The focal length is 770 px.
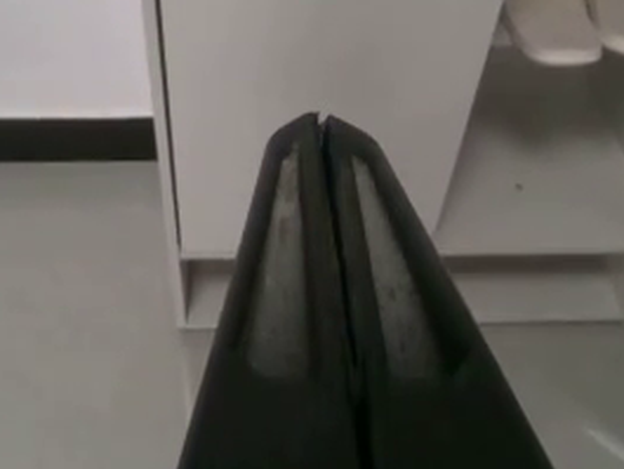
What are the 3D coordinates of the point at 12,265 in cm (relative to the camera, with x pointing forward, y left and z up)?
(87.0, 34.2, -3.4)

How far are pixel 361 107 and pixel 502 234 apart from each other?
26.4 centimetres

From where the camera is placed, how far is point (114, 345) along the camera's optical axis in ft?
2.701

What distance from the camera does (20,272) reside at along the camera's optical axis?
2.836ft

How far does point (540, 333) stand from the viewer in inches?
34.85

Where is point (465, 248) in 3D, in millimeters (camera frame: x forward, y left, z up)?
(775, -148, -12)

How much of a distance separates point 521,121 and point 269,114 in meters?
0.399

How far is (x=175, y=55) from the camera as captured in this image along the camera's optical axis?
52.8 centimetres

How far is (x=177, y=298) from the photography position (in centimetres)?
77.3

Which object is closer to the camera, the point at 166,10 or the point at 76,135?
the point at 166,10

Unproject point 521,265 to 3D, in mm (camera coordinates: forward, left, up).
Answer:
(908, -236, -32)

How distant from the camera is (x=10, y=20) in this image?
810 mm

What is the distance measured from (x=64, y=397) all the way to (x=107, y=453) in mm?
76

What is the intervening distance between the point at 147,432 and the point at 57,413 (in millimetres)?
92

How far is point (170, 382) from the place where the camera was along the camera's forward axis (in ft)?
2.636

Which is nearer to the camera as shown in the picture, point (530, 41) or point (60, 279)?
point (530, 41)

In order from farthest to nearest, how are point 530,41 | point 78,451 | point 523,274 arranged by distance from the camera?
point 523,274, point 78,451, point 530,41

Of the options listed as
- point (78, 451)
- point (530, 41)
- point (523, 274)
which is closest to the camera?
point (530, 41)

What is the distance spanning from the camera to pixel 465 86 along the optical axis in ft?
1.942

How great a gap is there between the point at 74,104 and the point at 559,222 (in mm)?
562

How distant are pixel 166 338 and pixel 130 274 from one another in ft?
0.305

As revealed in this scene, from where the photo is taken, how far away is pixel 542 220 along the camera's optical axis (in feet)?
2.633
